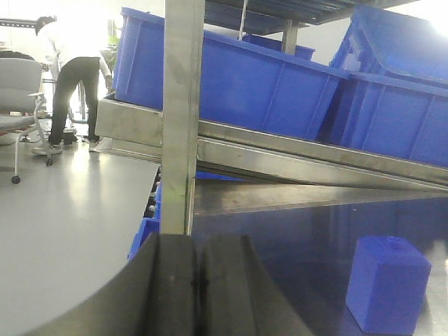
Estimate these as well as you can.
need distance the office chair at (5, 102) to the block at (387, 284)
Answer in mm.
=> 2868 mm
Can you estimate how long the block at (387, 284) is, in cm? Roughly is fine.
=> 8 cm
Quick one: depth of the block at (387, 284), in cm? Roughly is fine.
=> 31 cm
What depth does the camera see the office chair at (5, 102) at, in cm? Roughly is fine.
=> 272 cm
